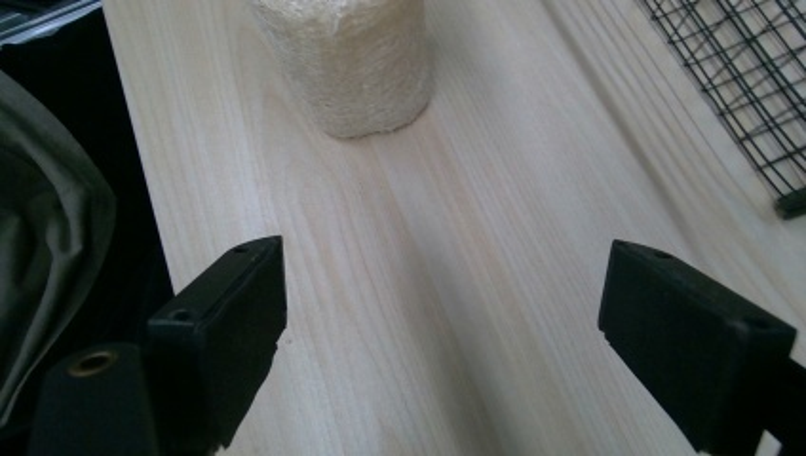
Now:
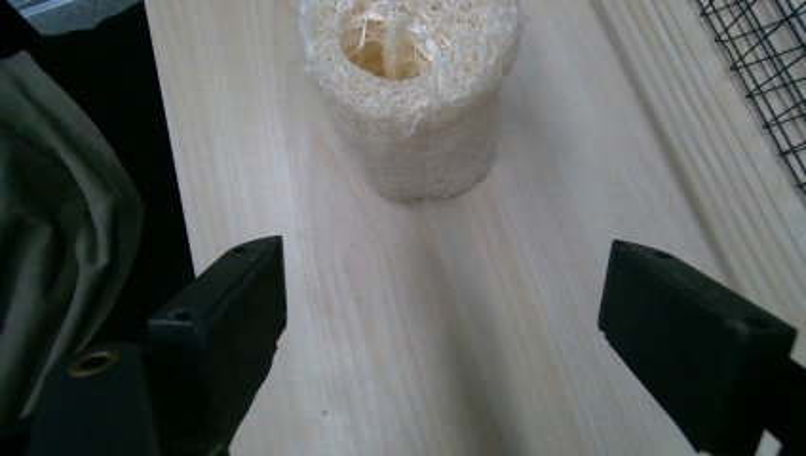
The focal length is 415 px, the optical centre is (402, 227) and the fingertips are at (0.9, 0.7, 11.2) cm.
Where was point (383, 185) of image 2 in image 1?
[329, 119]
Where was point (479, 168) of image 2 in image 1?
[418, 99]
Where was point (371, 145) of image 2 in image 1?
[307, 62]
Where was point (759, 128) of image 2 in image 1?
[666, 45]
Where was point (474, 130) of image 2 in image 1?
[401, 46]
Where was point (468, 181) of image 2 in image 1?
[409, 112]
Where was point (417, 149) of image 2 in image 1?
[349, 64]
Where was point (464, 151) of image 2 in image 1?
[397, 73]
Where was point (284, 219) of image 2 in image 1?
[241, 167]
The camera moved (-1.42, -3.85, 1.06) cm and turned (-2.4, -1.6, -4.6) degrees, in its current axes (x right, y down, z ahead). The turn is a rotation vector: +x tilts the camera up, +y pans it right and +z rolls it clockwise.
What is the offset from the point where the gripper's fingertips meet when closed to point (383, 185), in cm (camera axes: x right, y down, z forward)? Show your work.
Match in image 1: (329, 119)
Lens distortion: small
Without the rotation = (329, 119) rotated by (2.4, 1.6, 4.6) degrees = (350, 96)
Shift in y = 96 - 185 = -89 px
Pixels from centre = 96 - 227 = -131 px
Depth = (focal length * move down - pixels from centre * move ahead) / shift = (415 * (-3.85) - (-131) * 1.06) / (-89) = (-1597.75 - (-138.86)) / (-89) = -1458.89 / (-89) = 16.4 cm
Right of the camera = (x - centre x) * depth / focal length = (383 - 402) * 16.4 / 415 = -0.8 cm
Down from the camera = (y - centre y) * depth / focal length = (185 - 227) * 16.4 / 415 = -1.7 cm
From the fingertips = (right, down, depth) - fingertips = (-0.8, -1.7, 16.4) - (0.9, 0.7, 11.2) = (-1.7, -2.4, 5.2) cm
Between the fingers? no
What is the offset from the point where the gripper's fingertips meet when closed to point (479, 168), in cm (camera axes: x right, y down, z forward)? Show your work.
Match in image 1: (418, 99)
Lens distortion: small
Without the rotation = (418, 99) rotated by (2.4, 1.6, 4.6) degrees = (441, 82)
Shift in y = 82 - 168 = -86 px
Pixels from centre = 82 - 227 = -145 px
Depth = (focal length * move down - pixels from centre * move ahead) / shift = (415 * (-3.85) - (-145) * 1.06) / (-86) = (-1597.75 - (-153.7)) / (-86) = -1444.05 / (-86) = 16.8 cm
Right of the camera = (x - centre x) * depth / focal length = (479 - 402) * 16.8 / 415 = 3.1 cm
Down from the camera = (y - centre y) * depth / focal length = (168 - 227) * 16.8 / 415 = -2.4 cm
From the fingertips = (right, down, depth) - fingertips = (3.1, -2.4, 16.8) - (0.9, 0.7, 11.2) = (2.2, -3.1, 5.6) cm
Between the fingers? no
